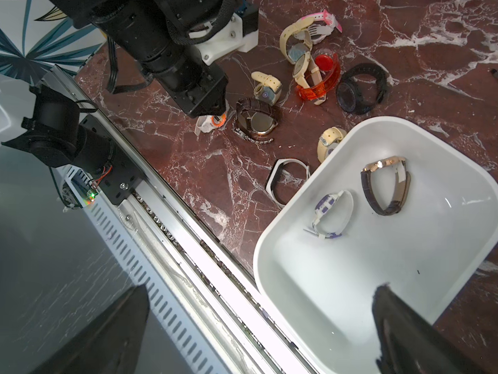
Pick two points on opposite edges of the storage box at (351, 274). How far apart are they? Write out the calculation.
Actual size ~ 24.8 cm
Edges: (294, 342), (457, 150)
Apparent size = sqrt((457 - 294)**2 + (342 - 150)**2) = 252 px
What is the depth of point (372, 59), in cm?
36.5
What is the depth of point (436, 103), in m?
0.32
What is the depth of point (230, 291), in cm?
32.1
